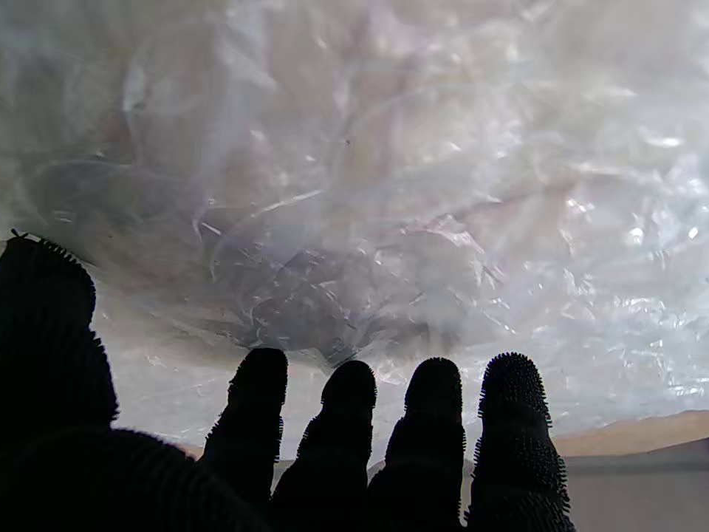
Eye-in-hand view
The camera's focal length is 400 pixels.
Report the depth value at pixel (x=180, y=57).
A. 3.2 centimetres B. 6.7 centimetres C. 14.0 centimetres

B

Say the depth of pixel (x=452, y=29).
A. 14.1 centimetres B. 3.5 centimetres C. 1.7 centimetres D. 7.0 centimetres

D

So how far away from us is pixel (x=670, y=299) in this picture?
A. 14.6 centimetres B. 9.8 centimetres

A

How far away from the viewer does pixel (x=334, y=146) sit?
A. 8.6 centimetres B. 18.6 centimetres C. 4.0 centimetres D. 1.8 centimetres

A

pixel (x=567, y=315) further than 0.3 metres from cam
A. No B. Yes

A

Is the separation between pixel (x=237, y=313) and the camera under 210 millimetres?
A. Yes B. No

A

